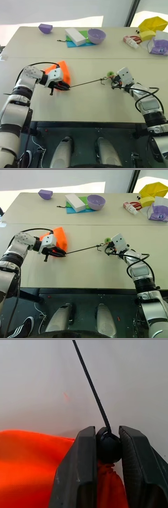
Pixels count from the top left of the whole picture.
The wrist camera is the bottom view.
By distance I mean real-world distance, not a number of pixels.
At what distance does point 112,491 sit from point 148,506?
0.98 inches

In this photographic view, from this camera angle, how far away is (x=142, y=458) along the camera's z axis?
6.7cm

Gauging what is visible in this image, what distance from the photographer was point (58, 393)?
0.371 feet

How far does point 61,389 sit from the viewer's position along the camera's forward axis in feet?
0.374

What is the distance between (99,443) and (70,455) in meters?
0.020

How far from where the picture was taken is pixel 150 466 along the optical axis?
0.064 metres

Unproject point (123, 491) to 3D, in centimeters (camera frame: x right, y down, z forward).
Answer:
(1.9, 3.2, 8.6)

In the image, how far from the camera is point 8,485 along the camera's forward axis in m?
0.077

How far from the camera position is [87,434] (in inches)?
3.27

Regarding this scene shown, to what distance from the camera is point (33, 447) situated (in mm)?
90

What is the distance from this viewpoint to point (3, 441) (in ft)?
0.288

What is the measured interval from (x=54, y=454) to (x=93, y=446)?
0.026 metres

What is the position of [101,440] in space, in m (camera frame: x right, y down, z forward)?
(0.008, 0.008, 0.088)

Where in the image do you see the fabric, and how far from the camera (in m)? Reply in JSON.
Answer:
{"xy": [13, 478], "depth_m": 0.080}

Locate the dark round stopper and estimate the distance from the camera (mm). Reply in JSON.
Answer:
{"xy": [108, 446], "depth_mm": 87}

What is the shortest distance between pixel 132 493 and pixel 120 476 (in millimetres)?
31
